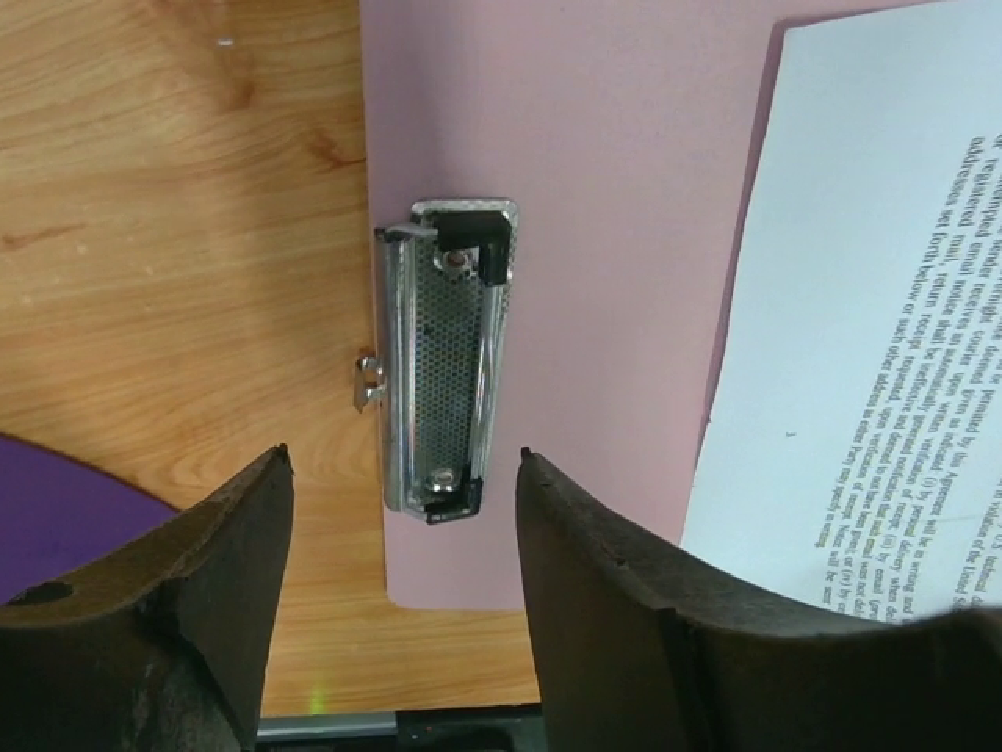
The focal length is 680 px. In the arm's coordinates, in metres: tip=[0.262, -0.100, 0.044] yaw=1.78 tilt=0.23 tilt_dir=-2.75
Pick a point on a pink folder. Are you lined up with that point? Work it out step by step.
Pink folder: pixel (575, 108)
Where the gripper would land: (407, 396)
Error right in the picture: about 0.031 m
Error up in the picture: about 0.068 m
Picture right, in the arm's axes = (cos(yaw), sin(yaw)) = (cos(1.78), sin(1.78)) = (-0.208, 0.978)
Picture up, in the arm's axes = (-sin(yaw), cos(yaw)) = (-0.978, -0.208)
Move = error right * picture right + error up * picture up = 0.031 * (-0.208, 0.978) + 0.068 * (-0.978, -0.208) = (-0.073, 0.016) m
New position = tip + move = (0.262, -0.100) + (-0.073, 0.016) = (0.189, -0.084) m
Distance to move = sqrt((-0.073)^2 + 0.016^2) = 0.075 m
Lined up (within 0.02 m)? 0.075 >= 0.02, so no
